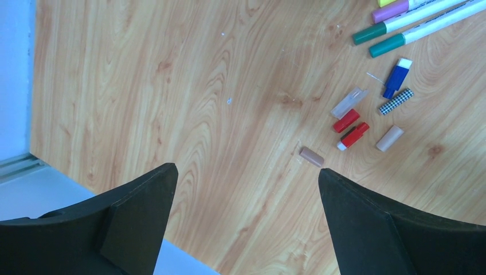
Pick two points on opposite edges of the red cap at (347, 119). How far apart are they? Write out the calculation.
True size ≈ 3.0 cm
Opposite edges: (336, 130), (356, 112)
Size in pixels = √((356 - 336)² + (130 - 112)²) = 27 px
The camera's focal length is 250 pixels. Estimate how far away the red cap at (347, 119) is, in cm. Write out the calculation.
Distance from the camera = focal length × true size / size in pixels = 250 × 3.0 / 27 = 27.8 cm
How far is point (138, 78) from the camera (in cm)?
36.3
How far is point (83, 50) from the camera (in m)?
0.378
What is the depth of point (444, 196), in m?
0.280
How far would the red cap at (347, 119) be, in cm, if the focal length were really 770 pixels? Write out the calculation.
Distance from the camera = focal length × true size / size in pixels = 770 × 3.0 / 27 = 85.6 cm
